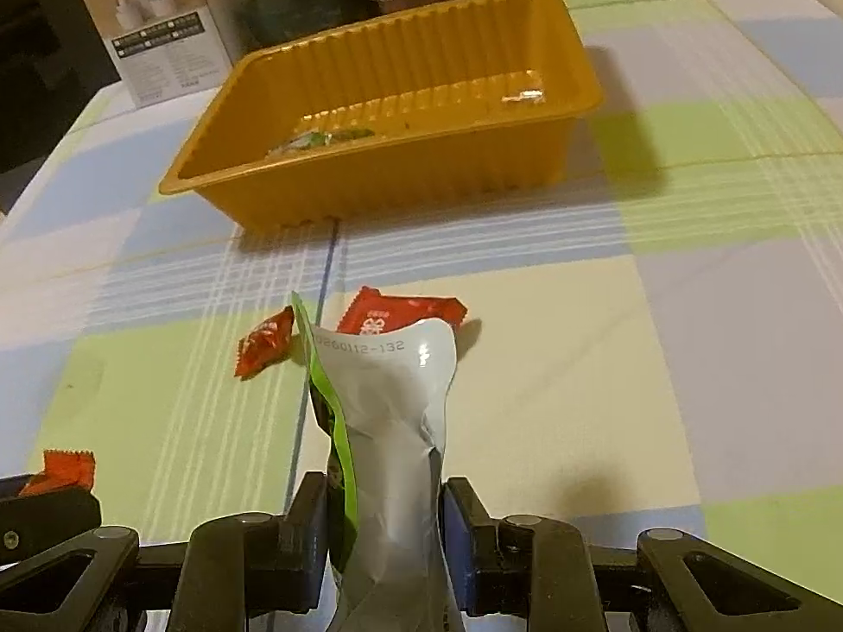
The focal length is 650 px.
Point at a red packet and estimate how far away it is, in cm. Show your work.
Position in the image: (375, 313)
Edges: (347, 309), (466, 316)
Size in pixels = √((466 - 347)² + (316 - 309)²) = 119 px
True size ≈ 6.0 cm
Depth = focal length · true size / size in pixels = 650 · 6.0 / 119 = 32.8 cm
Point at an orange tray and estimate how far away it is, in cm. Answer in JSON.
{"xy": [471, 91], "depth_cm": 48.3}
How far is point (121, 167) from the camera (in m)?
0.576
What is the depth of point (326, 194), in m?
0.393
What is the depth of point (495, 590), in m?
0.092
